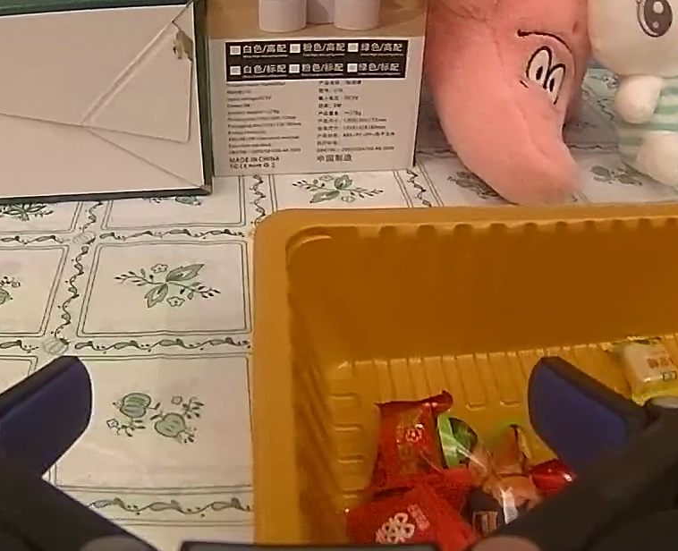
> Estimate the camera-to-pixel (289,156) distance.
roughly 42 centimeters
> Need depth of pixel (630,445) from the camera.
roughly 9 centimeters
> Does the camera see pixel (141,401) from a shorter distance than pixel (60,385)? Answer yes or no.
no
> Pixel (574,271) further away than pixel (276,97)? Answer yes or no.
no
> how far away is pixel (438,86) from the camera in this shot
roughly 43 centimeters
